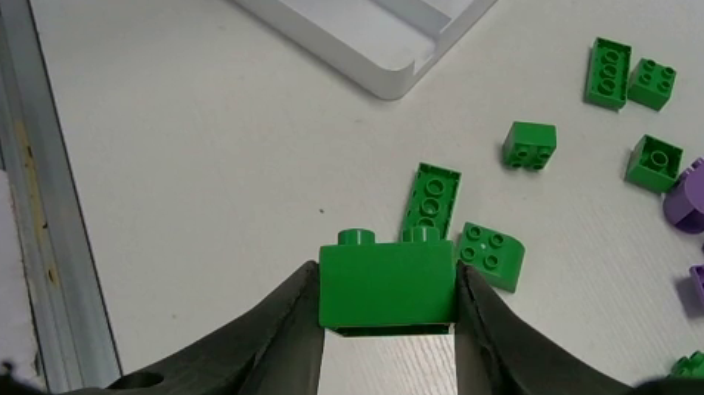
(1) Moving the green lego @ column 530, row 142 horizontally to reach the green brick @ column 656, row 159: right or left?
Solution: Right
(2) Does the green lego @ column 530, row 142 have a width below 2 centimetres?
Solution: No
